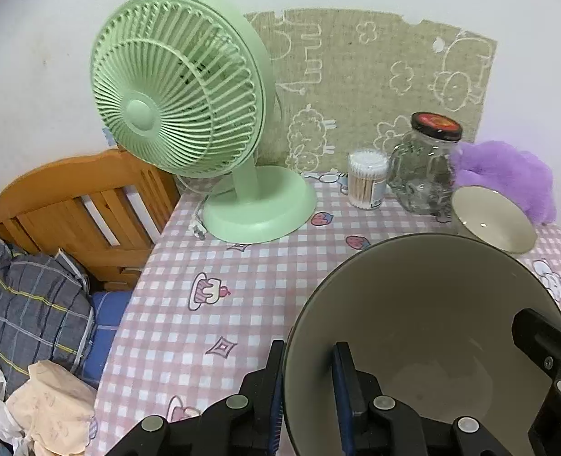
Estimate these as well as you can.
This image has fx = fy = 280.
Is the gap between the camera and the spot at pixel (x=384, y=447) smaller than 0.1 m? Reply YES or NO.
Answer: YES
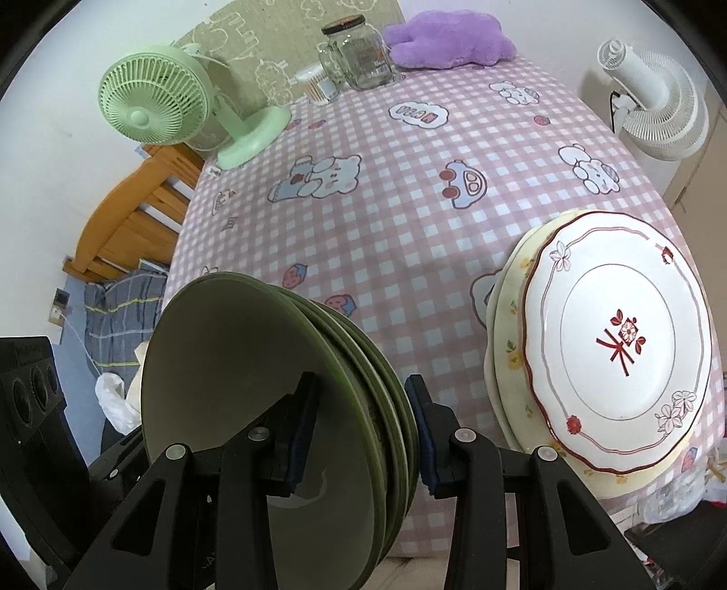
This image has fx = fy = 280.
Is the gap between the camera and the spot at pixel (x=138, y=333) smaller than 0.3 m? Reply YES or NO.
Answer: NO
